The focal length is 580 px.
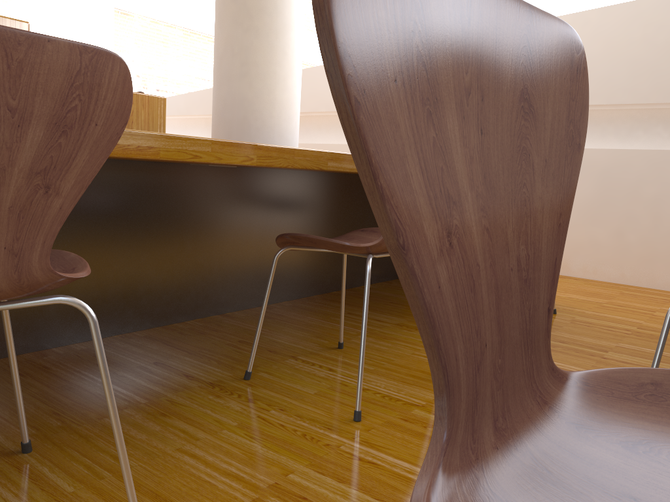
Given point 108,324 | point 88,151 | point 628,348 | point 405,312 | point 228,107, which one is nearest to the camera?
point 88,151

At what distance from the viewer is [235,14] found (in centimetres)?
262

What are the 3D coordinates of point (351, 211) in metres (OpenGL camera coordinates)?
(0.08, 0.19, -2.77)

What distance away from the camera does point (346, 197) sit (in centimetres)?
272

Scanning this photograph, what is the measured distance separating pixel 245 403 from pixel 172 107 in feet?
16.9

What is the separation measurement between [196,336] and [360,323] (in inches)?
24.2

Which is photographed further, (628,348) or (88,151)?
(628,348)

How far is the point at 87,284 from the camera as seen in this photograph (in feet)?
5.75

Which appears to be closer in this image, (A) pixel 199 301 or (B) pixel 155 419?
(B) pixel 155 419

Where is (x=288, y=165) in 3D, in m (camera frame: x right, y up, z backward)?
(-0.11, 0.20, -1.33)

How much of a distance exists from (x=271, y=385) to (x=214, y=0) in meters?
5.08

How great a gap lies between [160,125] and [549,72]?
1888 millimetres

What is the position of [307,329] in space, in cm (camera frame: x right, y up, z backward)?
(-10, -28, -206)

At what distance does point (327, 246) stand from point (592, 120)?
9.72 feet

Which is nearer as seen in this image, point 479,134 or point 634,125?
point 479,134

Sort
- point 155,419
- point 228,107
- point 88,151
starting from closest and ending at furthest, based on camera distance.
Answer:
point 88,151 → point 155,419 → point 228,107

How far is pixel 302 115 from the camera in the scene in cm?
515

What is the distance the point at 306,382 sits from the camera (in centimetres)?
153

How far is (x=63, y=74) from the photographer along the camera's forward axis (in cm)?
70

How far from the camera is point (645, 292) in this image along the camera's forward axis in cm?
321

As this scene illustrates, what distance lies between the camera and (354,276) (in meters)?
2.85

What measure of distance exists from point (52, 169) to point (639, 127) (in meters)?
3.63

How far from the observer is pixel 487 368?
1.21 ft
